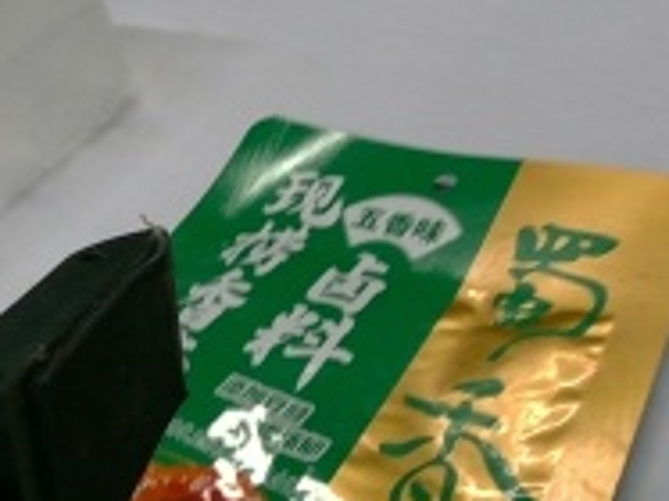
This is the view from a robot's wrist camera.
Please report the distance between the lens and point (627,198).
22.3 centimetres
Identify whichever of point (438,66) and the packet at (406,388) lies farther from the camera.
point (438,66)
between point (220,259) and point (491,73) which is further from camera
point (491,73)
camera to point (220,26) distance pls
40.3 centimetres
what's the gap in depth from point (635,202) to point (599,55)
8.0 centimetres
